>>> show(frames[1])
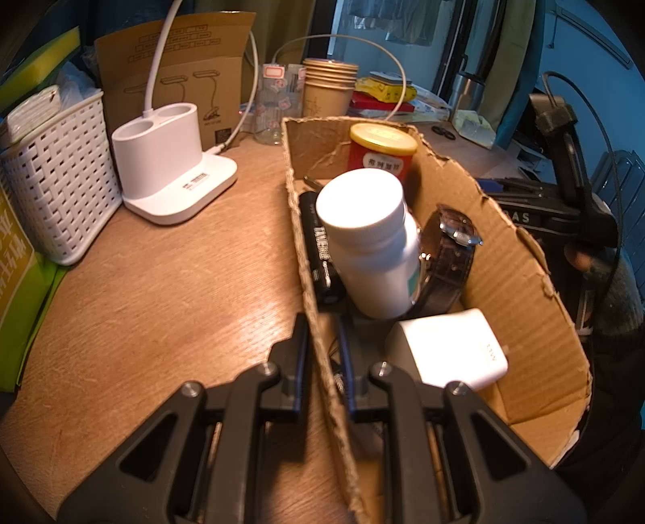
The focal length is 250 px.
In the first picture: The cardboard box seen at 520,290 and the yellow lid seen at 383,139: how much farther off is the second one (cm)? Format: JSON {"value_cm": 6.0}
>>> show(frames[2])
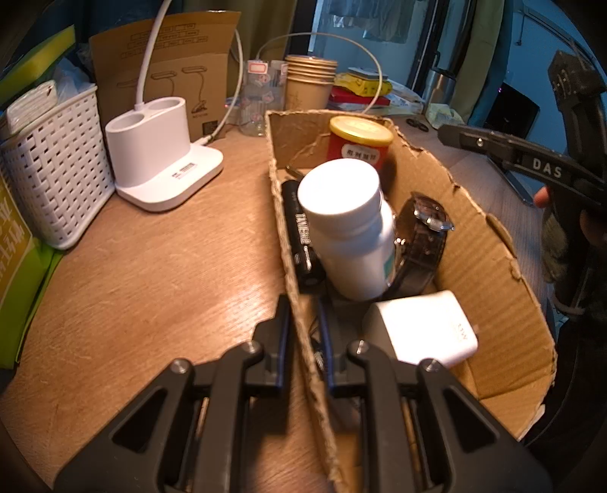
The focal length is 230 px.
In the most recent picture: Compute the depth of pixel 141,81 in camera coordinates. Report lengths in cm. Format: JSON {"value_cm": 13.6}
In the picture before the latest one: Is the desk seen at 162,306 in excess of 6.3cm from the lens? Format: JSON {"value": true}
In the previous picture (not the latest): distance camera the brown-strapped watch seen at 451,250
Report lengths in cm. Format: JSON {"value_cm": 11.0}
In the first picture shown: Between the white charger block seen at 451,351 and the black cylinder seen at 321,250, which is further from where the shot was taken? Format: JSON {"value": "black cylinder"}
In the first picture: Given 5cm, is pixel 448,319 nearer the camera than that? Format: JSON {"value": false}
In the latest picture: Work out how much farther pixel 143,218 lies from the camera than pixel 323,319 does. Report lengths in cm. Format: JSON {"value_cm": 6.7}
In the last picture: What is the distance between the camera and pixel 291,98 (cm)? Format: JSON {"value_cm": 27.6}
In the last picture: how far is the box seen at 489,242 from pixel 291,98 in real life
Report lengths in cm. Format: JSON {"value_cm": 29.2}
